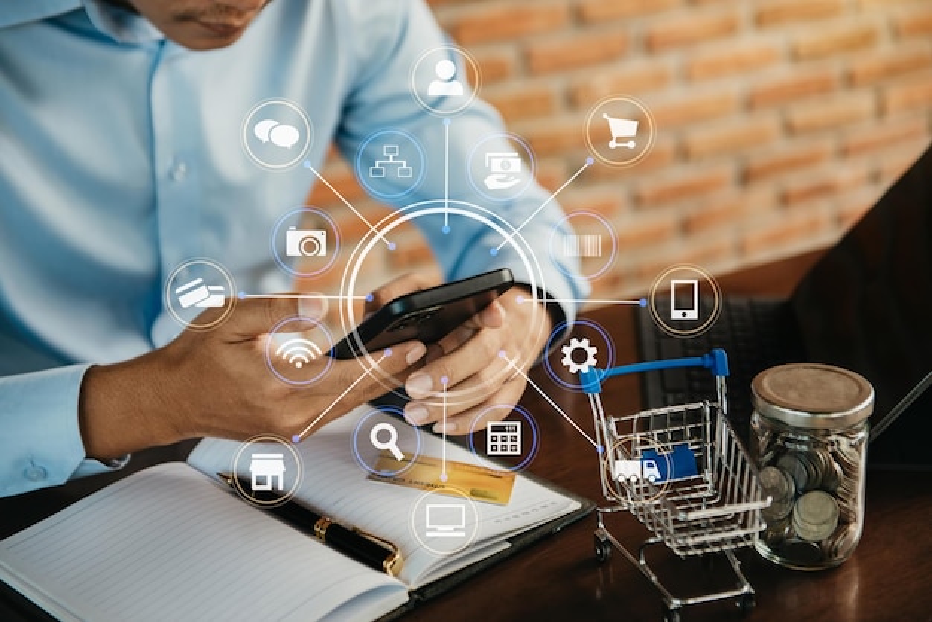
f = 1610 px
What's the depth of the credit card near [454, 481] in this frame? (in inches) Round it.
Approximately 38 in.
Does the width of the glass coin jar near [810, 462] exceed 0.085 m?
No
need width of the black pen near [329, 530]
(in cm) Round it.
1 cm, roughly.
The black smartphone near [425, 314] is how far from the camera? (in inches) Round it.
It's 36 in away.
